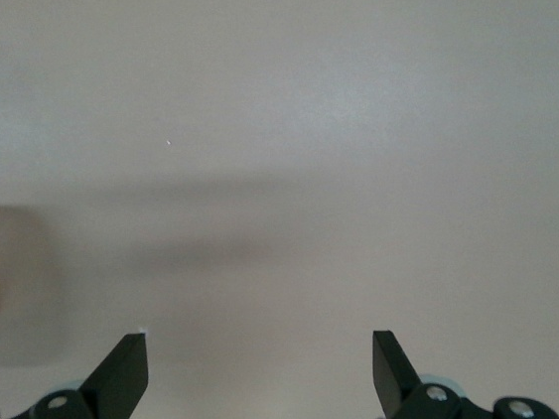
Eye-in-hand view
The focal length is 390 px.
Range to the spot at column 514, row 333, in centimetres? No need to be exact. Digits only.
60
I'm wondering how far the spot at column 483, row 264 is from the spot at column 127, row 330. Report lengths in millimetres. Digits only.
557
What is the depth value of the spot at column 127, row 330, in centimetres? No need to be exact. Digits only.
61
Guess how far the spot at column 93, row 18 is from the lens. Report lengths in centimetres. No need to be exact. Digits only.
52
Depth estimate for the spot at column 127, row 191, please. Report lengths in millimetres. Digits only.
566
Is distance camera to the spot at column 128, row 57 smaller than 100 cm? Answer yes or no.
yes
